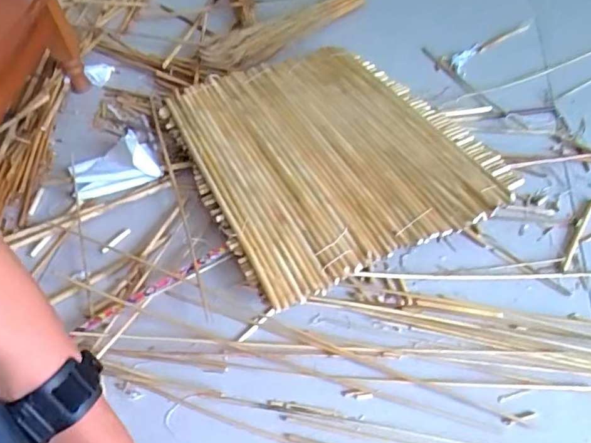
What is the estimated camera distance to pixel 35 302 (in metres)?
0.332

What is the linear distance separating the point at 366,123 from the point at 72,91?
57.5 cm

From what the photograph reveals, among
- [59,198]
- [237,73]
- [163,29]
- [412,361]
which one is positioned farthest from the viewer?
[163,29]

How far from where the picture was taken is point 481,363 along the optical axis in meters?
0.615

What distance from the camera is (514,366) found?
0.610 meters

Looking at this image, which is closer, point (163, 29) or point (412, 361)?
point (412, 361)

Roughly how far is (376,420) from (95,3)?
101.8 centimetres

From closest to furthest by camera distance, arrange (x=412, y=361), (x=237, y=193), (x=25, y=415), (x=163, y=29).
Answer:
(x=25, y=415)
(x=412, y=361)
(x=237, y=193)
(x=163, y=29)

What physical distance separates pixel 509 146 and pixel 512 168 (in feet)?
0.234

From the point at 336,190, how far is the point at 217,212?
0.601ft

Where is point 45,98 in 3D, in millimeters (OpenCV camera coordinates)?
(-461, -228, 907)

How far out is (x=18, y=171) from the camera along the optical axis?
846 mm

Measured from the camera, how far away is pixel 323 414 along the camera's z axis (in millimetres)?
591

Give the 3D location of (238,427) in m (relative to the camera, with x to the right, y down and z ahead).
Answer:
(-0.068, 0.247, 0.590)

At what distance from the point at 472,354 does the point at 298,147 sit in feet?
1.329

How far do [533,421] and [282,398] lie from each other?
0.294 meters

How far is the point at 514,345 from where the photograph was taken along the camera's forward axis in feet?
2.050

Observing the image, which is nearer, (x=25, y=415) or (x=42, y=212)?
(x=25, y=415)

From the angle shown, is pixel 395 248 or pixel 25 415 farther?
pixel 395 248

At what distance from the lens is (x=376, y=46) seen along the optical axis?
129.1 centimetres

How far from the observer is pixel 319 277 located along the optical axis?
2.159 feet

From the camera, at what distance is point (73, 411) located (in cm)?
33.6

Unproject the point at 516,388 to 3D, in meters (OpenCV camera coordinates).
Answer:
(0.266, 0.201, 0.594)
